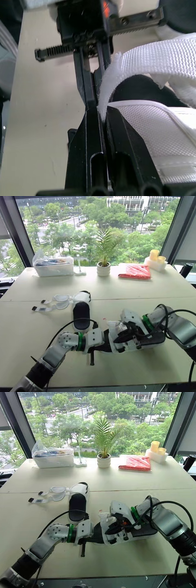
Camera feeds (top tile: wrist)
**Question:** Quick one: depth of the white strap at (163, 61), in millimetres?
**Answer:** About 69 mm from the camera.

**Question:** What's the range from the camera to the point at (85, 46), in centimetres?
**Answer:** Estimated at 12.8 cm.

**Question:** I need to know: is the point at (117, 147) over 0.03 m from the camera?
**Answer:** Yes

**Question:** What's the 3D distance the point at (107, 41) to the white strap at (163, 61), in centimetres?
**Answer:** My estimate is 6.9 cm.

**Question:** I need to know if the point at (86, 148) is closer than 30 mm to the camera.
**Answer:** No

